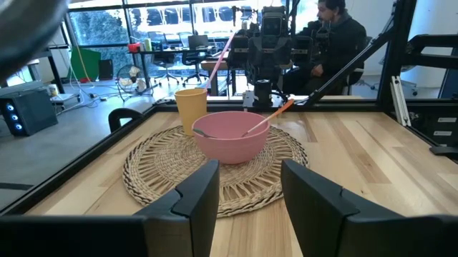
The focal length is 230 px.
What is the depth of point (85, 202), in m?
0.379
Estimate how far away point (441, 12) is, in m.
3.310
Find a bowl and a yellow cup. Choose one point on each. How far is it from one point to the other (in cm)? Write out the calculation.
Bowl: pixel (225, 125), depth ~ 52.0 cm
Yellow cup: pixel (189, 97), depth ~ 53.2 cm
Offset across the image ~ 10.3 cm
Depth offset = 53.2 - 52.0 = 1.2 cm
Straight-line distance = sqrt(offset across the image**2 + depth offset**2) = sqrt(10.3**2 + 1.2**2) = 10.4 cm
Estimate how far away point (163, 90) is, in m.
4.309
